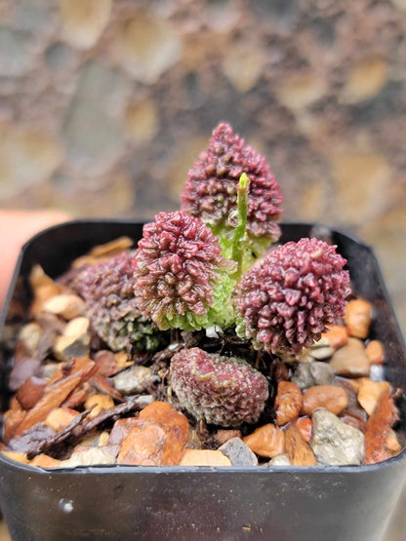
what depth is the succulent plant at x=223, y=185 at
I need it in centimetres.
14.0
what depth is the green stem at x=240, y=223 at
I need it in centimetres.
13.5
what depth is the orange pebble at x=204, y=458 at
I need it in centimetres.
12.6
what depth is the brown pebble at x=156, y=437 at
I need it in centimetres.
12.7
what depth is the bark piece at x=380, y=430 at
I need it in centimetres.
13.1
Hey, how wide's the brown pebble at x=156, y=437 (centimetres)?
0.9
